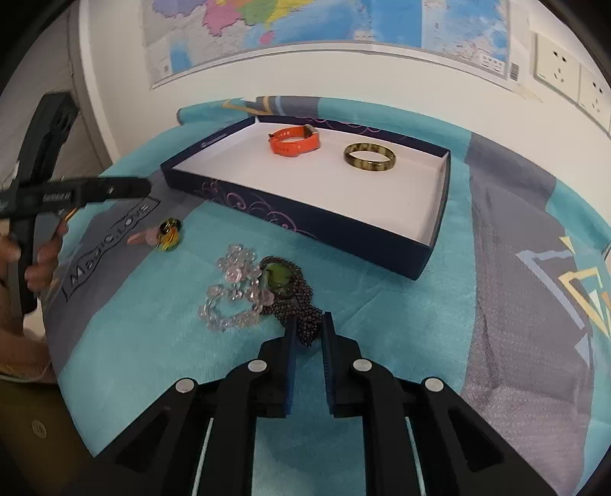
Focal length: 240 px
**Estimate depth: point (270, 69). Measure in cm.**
About 33.2cm.

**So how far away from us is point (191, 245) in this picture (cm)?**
Roughly 17.7cm.

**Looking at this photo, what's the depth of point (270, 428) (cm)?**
It's roughly 9.3cm from the lens.

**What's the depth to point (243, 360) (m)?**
That's 0.118m.

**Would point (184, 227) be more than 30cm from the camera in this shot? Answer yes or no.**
No

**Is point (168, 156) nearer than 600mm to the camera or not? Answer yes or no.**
Yes

